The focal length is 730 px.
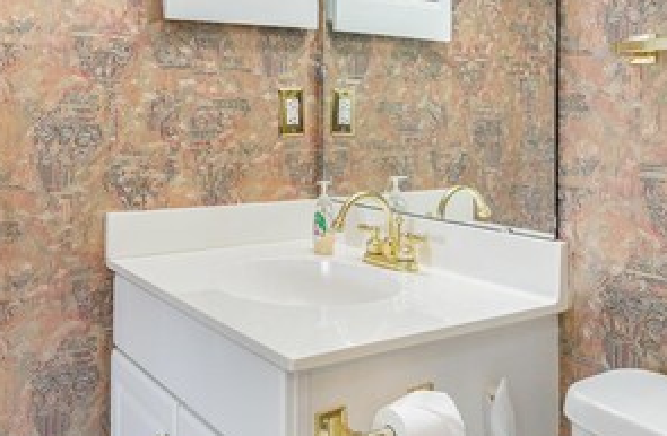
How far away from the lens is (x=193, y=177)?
5.70 ft

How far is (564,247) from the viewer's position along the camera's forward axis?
1267mm

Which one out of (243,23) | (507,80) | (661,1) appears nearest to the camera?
(661,1)

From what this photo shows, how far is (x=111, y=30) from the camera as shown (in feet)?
5.25

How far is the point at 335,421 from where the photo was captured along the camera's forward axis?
104 cm

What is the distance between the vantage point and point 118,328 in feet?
5.43

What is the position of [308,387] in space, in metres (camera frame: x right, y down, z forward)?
(-0.03, 0.22, 1.02)

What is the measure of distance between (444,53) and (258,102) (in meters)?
0.51

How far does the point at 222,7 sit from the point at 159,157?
374 mm

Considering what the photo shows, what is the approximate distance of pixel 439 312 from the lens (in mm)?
1210

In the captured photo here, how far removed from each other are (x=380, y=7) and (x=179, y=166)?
0.60 m

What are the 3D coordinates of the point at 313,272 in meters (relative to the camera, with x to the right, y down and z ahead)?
(-0.04, 0.11, 1.64)

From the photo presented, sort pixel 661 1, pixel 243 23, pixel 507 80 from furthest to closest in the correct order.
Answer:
pixel 243 23, pixel 507 80, pixel 661 1

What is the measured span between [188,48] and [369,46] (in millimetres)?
429

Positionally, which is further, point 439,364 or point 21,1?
point 21,1

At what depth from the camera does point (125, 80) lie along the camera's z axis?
1627 millimetres

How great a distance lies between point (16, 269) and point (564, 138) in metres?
1.13

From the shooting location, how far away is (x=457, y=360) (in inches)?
46.0

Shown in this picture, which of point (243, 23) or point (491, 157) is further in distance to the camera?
point (243, 23)

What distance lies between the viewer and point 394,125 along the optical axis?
169 centimetres

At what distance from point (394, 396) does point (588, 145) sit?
21.0 inches

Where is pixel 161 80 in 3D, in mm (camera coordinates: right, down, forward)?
(-393, -319, 1668)
